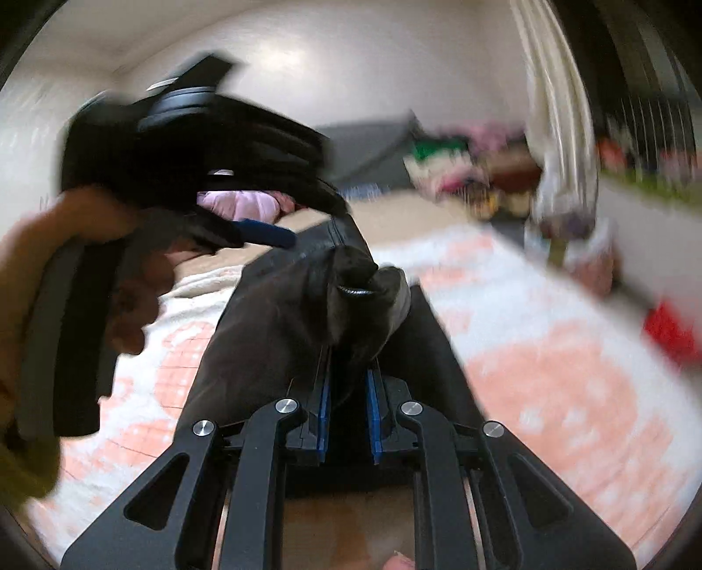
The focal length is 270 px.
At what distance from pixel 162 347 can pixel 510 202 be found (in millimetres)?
1752

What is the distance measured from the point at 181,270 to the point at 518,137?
2.056 m

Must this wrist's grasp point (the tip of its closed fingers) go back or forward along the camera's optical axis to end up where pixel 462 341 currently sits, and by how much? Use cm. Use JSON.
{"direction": "forward", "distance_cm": 16.4}

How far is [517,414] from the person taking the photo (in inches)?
7.02

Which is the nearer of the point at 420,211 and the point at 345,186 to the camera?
the point at 420,211

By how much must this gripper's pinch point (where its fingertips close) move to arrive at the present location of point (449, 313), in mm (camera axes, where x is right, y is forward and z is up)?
(137, 226, 3)

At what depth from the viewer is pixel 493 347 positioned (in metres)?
0.267

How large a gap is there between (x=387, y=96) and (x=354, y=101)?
280 millimetres

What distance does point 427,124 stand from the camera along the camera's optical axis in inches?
75.37

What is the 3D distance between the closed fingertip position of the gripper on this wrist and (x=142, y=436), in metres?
0.265

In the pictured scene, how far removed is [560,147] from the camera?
108.4 cm

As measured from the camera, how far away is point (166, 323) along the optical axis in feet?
1.472

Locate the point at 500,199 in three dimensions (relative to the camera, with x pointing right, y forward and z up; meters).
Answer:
(0.907, 1.376, 0.538)

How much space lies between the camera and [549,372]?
0.682 feet

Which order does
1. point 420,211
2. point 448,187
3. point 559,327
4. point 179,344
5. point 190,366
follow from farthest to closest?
point 448,187 → point 420,211 → point 179,344 → point 190,366 → point 559,327

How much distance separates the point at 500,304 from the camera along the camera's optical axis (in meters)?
0.347

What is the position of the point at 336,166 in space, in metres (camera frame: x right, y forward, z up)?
(-0.102, 1.918, 0.942)

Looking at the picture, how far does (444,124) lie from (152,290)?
2472 millimetres

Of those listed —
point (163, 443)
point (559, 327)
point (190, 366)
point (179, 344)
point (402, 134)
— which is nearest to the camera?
point (163, 443)

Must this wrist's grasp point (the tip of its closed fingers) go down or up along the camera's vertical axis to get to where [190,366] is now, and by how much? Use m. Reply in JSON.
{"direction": "down", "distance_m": 0.072}

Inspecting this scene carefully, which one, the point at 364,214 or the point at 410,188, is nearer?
the point at 364,214

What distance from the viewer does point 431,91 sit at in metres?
1.799

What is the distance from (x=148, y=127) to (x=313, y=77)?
97.21 inches

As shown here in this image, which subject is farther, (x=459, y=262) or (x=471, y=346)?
(x=459, y=262)

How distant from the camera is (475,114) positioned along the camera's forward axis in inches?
72.51

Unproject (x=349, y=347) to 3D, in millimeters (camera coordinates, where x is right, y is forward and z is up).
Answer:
(0, 110, -24)

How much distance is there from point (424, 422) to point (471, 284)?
0.400 metres
